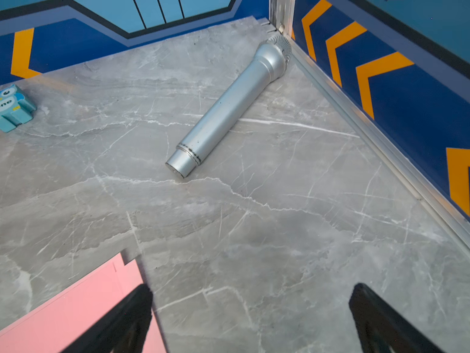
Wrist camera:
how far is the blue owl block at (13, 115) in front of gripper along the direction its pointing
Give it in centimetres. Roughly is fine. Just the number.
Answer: 22
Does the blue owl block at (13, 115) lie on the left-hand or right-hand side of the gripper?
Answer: left
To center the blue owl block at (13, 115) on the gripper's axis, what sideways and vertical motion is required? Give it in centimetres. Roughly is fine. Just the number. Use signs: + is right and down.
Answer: [-33, -3]
